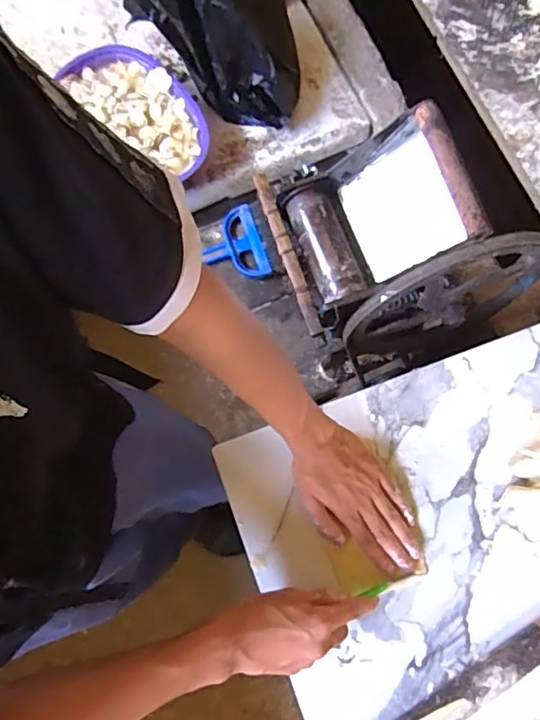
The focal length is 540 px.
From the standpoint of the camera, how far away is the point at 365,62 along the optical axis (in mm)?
1074

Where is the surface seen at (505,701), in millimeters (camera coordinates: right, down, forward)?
(245, 357, 502)

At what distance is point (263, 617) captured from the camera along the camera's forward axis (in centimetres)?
46.7

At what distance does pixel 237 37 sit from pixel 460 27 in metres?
0.433

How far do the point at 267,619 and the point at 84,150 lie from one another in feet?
1.298

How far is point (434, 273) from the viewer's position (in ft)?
1.775

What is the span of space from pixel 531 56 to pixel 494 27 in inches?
3.55

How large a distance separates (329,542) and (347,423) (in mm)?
138

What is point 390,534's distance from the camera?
21.72 inches

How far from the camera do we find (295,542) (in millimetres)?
568

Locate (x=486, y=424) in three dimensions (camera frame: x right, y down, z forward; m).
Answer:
(0.254, 0.082, 0.600)

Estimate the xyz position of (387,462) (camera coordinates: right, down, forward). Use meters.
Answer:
(0.138, 0.125, 0.594)

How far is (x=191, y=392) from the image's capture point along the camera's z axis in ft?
4.778

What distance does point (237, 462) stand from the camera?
0.606 metres

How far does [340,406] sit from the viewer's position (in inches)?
24.64

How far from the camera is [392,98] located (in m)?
1.042
